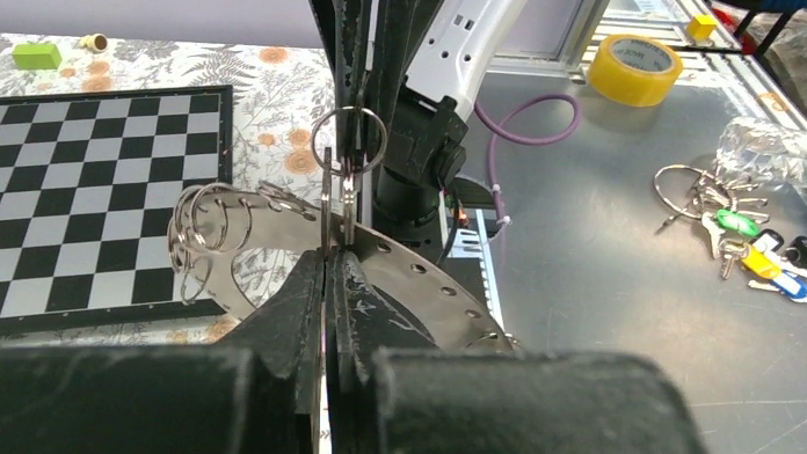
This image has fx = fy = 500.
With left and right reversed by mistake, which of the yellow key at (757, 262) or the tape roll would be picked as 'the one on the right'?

The tape roll.

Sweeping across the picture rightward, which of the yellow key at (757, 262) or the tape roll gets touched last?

The yellow key.

